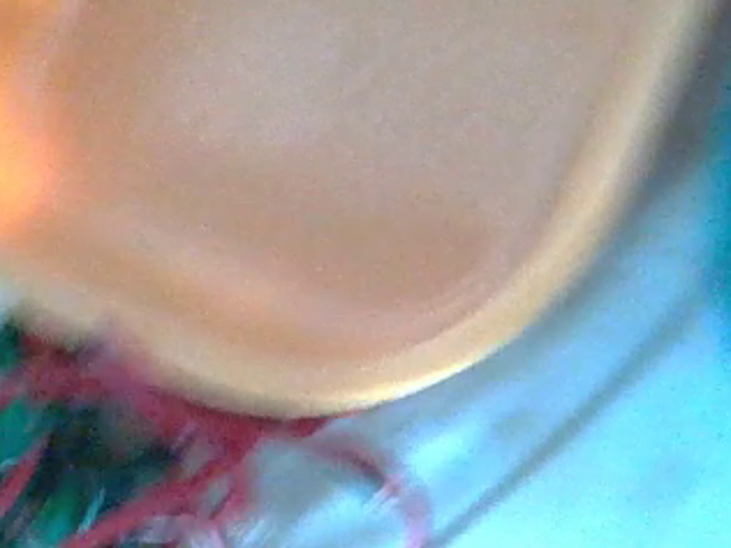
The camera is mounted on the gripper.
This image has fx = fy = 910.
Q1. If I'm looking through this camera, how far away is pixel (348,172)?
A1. ~20 centimeters

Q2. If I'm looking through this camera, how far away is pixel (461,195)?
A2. ~19 centimeters

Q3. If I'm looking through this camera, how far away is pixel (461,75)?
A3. ~20 centimeters

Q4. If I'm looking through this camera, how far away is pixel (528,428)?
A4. ~18 centimeters

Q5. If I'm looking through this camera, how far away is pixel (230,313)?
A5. ~19 centimeters

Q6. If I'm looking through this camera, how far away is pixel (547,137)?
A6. ~19 centimeters

